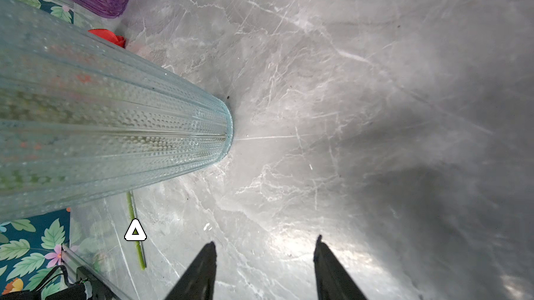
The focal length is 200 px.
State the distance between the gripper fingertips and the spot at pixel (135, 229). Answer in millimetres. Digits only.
303

